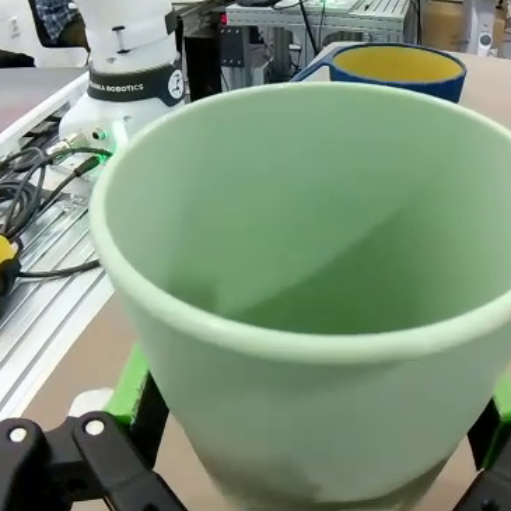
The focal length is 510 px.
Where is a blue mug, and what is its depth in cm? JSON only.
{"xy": [382, 59], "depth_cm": 29.4}
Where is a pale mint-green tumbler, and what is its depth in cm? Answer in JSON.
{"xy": [332, 258], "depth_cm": 13.5}
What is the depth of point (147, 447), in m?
0.096
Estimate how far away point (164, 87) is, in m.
0.597
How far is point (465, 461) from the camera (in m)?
0.199
